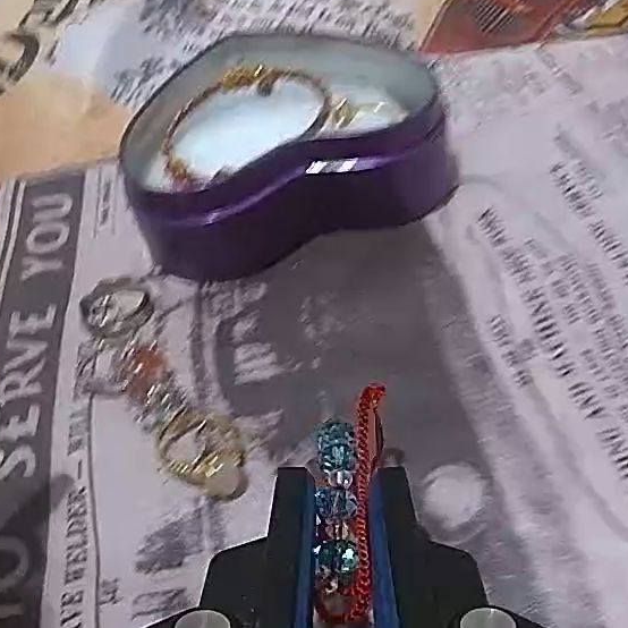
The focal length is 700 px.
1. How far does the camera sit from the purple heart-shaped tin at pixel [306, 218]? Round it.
Depth: 20 cm.
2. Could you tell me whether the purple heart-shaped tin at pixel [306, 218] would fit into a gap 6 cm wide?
no
